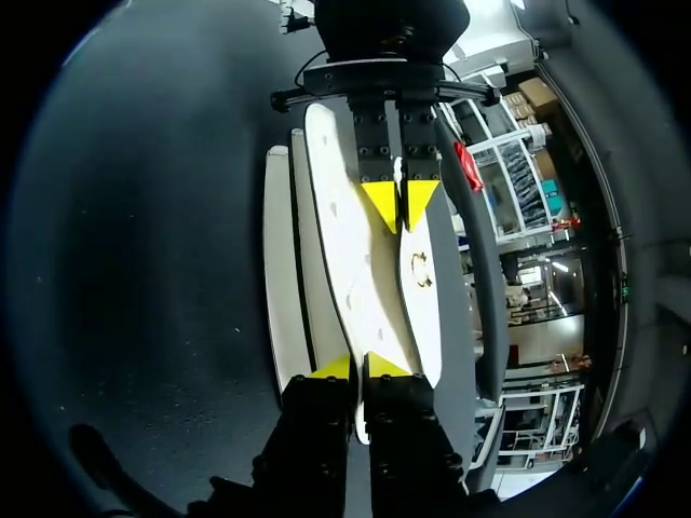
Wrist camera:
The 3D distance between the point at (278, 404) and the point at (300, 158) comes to 18.0 centimetres.
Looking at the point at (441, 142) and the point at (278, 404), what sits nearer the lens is the point at (278, 404).
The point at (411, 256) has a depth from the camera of 15.7 centimetres.
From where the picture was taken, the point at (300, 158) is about 16.2 centimetres away.
